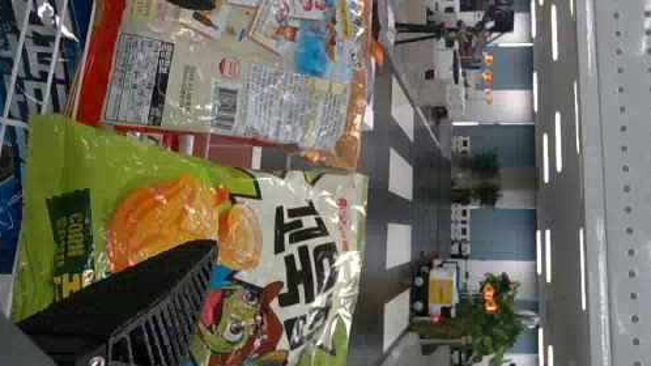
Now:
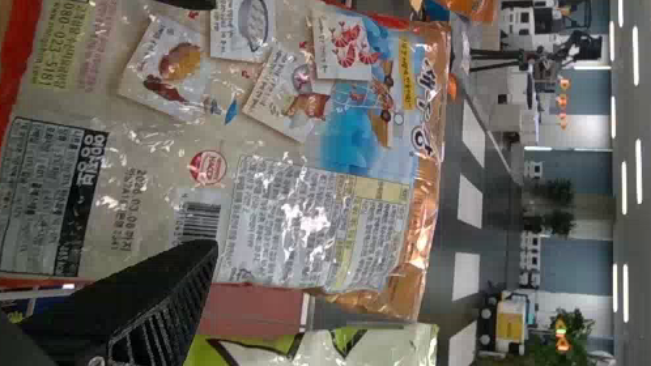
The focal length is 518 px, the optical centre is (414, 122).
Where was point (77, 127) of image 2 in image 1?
[157, 40]
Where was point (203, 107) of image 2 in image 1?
[226, 31]
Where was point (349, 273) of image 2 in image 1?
[313, 135]
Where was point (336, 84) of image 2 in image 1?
[302, 21]
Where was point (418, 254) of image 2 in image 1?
[355, 129]
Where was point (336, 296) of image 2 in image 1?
[305, 151]
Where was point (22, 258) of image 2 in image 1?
[130, 113]
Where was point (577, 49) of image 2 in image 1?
[492, 22]
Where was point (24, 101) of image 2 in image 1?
[126, 24]
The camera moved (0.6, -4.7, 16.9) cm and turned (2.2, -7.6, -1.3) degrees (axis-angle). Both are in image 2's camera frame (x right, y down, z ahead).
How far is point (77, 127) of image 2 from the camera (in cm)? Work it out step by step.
Match in image 1: (157, 40)
Lens distortion: small
Corrected for the turn = (157, 40) rotated by (-2.2, 7.6, 1.3) degrees = (240, 59)
Parallax in x = 240 - 77 = 163 px
Pixels from centre = 240 - 414 = -174 px
Depth = (focal length * move right - pixels from centre * move ahead) / parallax = (518 * 0.6 - (-174) * 16.9) / 163 = (310.8 - (-2940.6)) / 163 = 3251.4 / 163 = 19.9 cm
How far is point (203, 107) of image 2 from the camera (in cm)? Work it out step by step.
Match in image 1: (226, 31)
Lens distortion: small
Corrected for the turn = (226, 31) rotated by (-2.2, 7.6, 1.3) degrees = (303, 51)
Parallax in x = 303 - 203 = 100 px
Pixels from centre = 303 - 414 = -111 px
Depth = (focal length * move right - pixels from centre * move ahead) / parallax = (518 * 0.6 - (-111) * 16.9) / 100 = (310.8 - (-1875.9)) / 100 = 2186.7 / 100 = 21.9 cm
